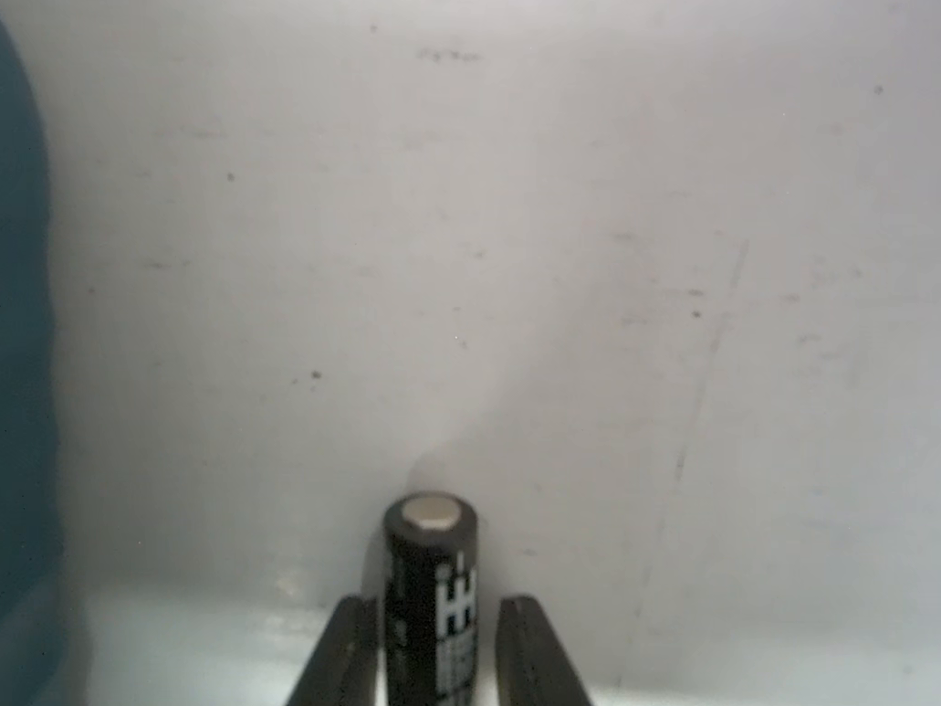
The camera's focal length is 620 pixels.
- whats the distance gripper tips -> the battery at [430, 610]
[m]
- 0.013 m
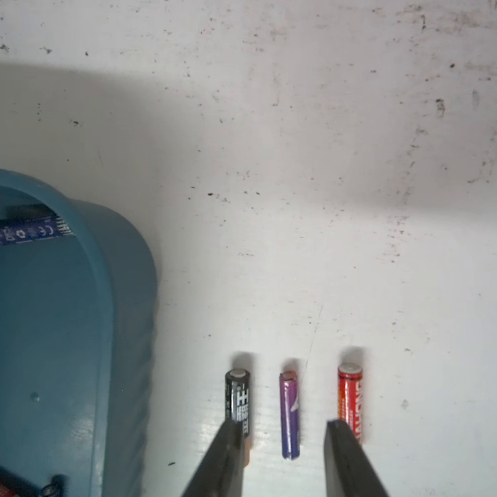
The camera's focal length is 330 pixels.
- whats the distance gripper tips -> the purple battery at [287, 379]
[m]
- 0.088 m
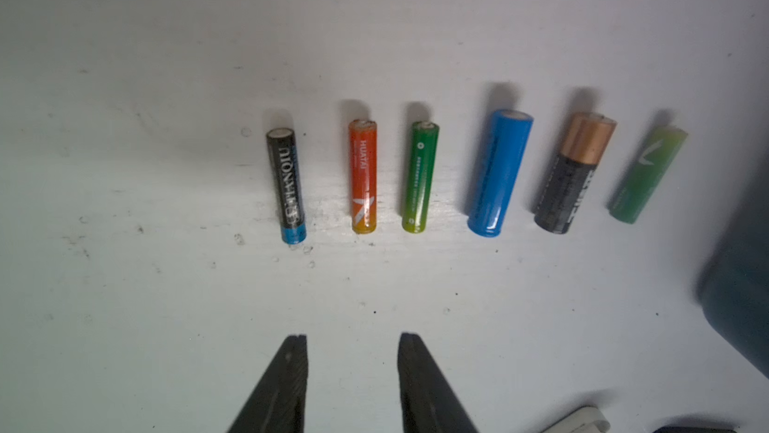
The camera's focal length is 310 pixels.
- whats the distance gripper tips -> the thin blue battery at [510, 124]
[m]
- 0.088 m
